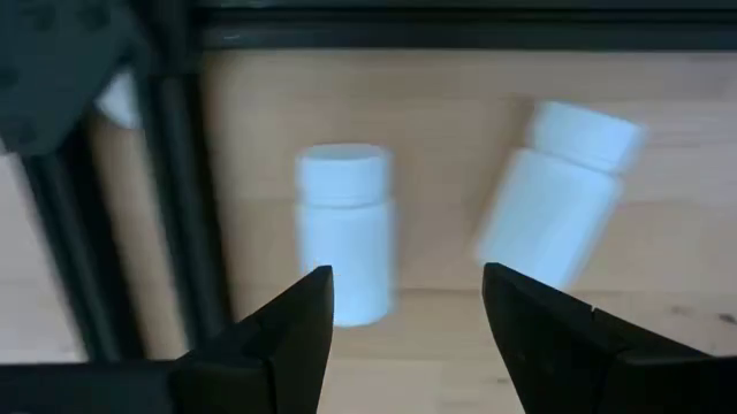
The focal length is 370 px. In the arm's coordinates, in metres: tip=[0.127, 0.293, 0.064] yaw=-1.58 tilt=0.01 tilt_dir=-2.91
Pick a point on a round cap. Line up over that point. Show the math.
Round cap: pixel (343, 170)
Spot straight below the gripper: (394, 206)
Error right in the picture: about -0.021 m
Error up in the picture: about 0.020 m
Picture right, in the arm's axes = (cos(yaw), sin(yaw)) = (cos(-1.58), sin(-1.58)) = (-0.009, -1.000)
Picture up, in the arm's axes = (-sin(yaw), cos(yaw)) = (1.000, -0.009)
Move = error right * picture right + error up * picture up = -0.021 * (-0.009, -1.000) + 0.020 * (1.000, -0.009) = (0.020, 0.021) m
Goal = tip + move = (0.127, 0.293) + (0.020, 0.021) = (0.147, 0.314) m
Length of the move = sqrt(0.020^2 + 0.021^2) = 0.029 m
Lined up to begin with (within 0.02 m)? 0.029 >= 0.02, so no
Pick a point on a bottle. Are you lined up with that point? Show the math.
Bottle: pixel (559, 191)
Spot straight below the gripper: (394, 206)
Error right in the picture: about 0.059 m
Error up in the picture: about 0.015 m
Picture right, in the arm's axes = (cos(yaw), sin(yaw)) = (cos(-1.58), sin(-1.58)) = (-0.009, -1.000)
Picture up, in the arm's axes = (-sin(yaw), cos(yaw)) = (1.000, -0.009)
Move = error right * picture right + error up * picture up = 0.059 * (-0.009, -1.000) + 0.015 * (1.000, -0.009) = (0.014, -0.059) m
Goal = tip + move = (0.127, 0.293) + (0.014, -0.059) = (0.141, 0.234) m
Length of the move = sqrt(0.014^2 + (-0.059)^2) = 0.061 m
Lined up (within 0.02 m)? 0.061 >= 0.02, so no
